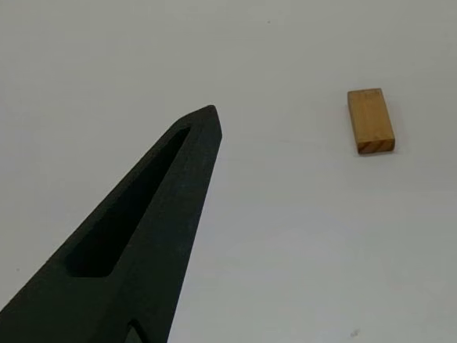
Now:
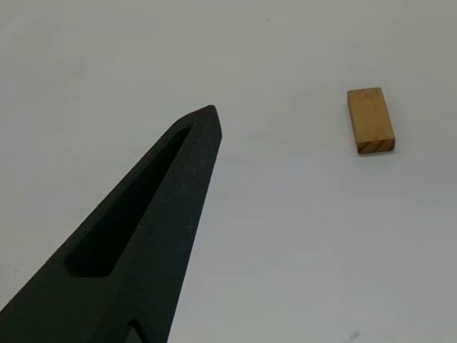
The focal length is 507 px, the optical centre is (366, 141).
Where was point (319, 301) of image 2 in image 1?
[319, 300]
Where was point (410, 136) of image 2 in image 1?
[410, 137]
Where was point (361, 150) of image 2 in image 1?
[361, 150]
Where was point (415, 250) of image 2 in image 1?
[415, 250]
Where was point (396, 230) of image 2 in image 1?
[396, 229]
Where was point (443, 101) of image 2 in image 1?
[442, 102]
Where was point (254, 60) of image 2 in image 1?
[255, 61]
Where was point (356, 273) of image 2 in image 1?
[356, 272]
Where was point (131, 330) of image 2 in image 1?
on the gripper
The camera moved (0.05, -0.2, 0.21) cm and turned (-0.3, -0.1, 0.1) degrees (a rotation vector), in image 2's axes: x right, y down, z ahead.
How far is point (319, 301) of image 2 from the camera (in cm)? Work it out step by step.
Match in image 1: (319, 300)
Lens distortion: small
Without the rotation = (319, 300) rotated by (0.3, 0.1, -0.1) degrees = (320, 297)
Parallax in y = 297 − 301 = -4 px, too small to triangulate
Estimated depth ≈ 31.1 cm
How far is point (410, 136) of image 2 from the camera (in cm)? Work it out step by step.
Match in image 1: (410, 137)
Lens distortion: small
Without the rotation = (410, 137) rotated by (0.3, 0.1, -0.1) degrees = (411, 134)
Parallax in y = 134 − 136 = -2 px, too small to triangulate
Estimated depth ≈ 40.9 cm
